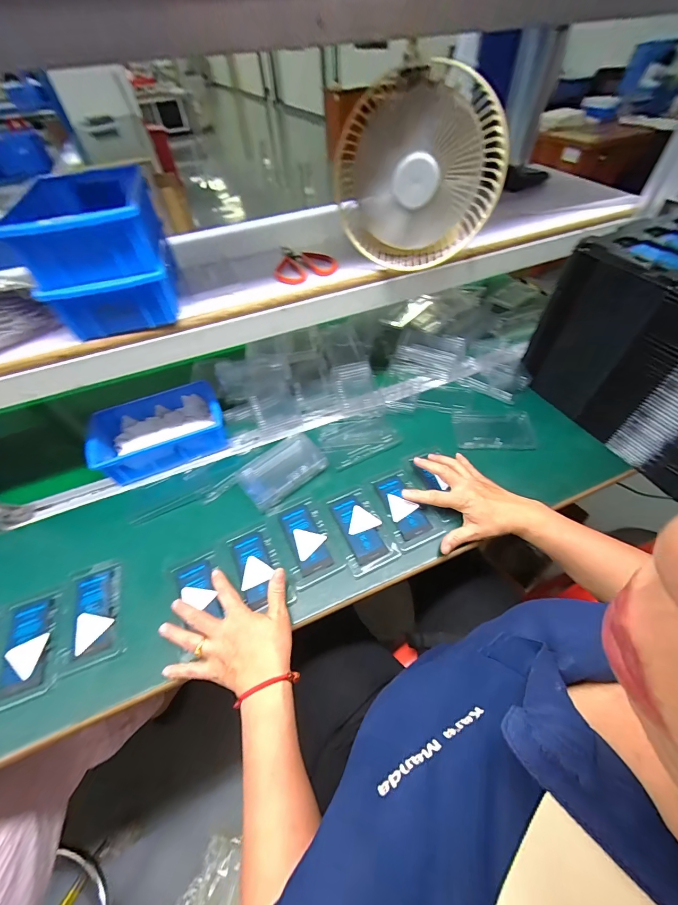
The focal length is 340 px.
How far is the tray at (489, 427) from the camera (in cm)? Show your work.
Edge pixels: (453, 430), (534, 430)
Physical span ≈ 14.2 cm
Span in the image = 534 − 453 = 81 px
Depth = focal length × physical span ÷ span in the image = 340 × 14.2 ÷ 81 = 59.6 cm
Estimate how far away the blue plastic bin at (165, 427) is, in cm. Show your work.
Edge pixels: (85, 456), (222, 414)
Physical span ≈ 24.9 cm
Span in the image = √((222 − 85)² + (456 − 414)²) = 143 px
Depth = focal length × physical span ÷ span in the image = 340 × 24.9 ÷ 143 = 59.2 cm
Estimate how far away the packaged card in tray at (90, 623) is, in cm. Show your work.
Edge pixels: (95, 569), (90, 663)
Physical span ≈ 12.1 cm
Span in the image = √((95 − 90)² + (663 − 569)²) = 94 px
Depth = focal length × physical span ÷ span in the image = 340 × 12.1 ÷ 94 = 43.8 cm
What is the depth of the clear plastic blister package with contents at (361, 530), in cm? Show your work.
Edge pixels: (344, 495), (379, 568)
Physical span ≈ 11.7 cm
Span in the image = √((379 − 344)² + (568 − 495)²) = 81 px
Depth = focal length × physical span ÷ span in the image = 340 × 11.7 ÷ 81 = 49.1 cm
